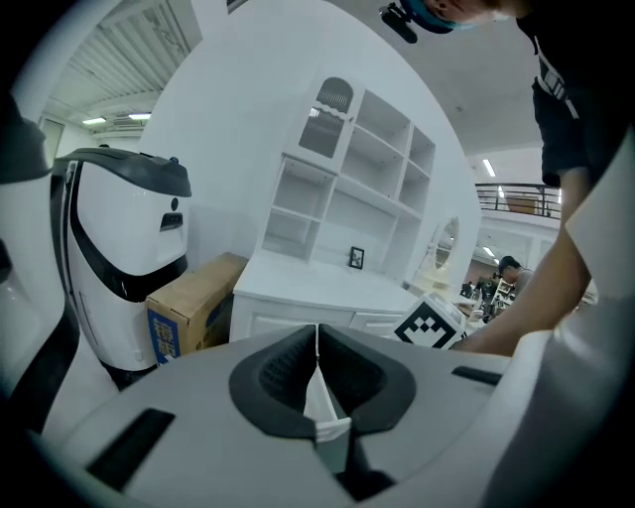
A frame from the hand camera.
Input: Along the viewing direction, how far away is the surface at [323, 124]? Measure in inches. A rough figure will do. Spell it out.
Output: Twenty-six inches
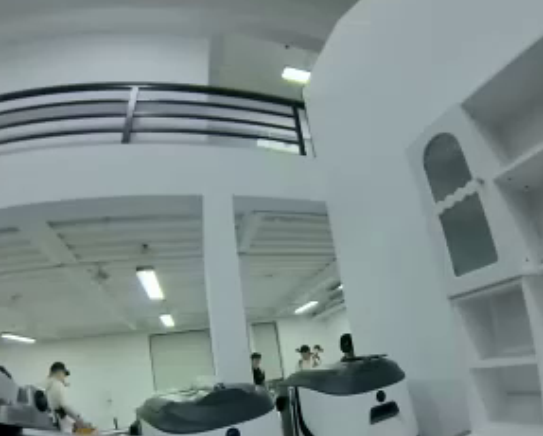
Input: Along the viewing direction, how far away is the surface at [470, 374]? Measure in inches. A rough figure will do. Spell it out.
Output: Thirty-one inches
